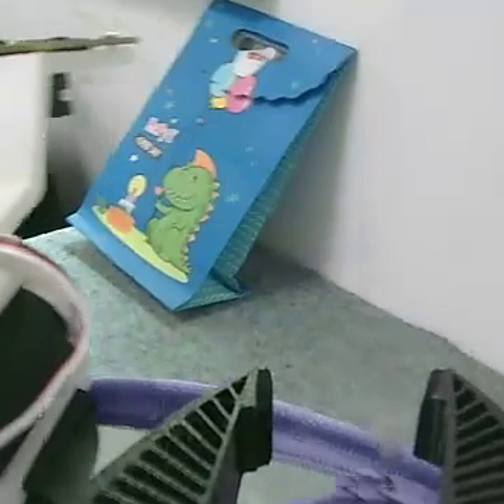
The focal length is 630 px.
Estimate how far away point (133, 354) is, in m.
0.479
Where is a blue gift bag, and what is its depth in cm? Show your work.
Location: (217, 153)
Edge pixels: (140, 285), (274, 17)
Apparent span = √((274 - 140)² + (285 - 17)²) = 300 px
True span ≈ 28.7 cm
Depth = focal length · true span / apparent span = 630 · 28.7 / 300 = 60.3 cm
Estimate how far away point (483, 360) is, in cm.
51.8
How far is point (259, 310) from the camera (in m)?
0.547
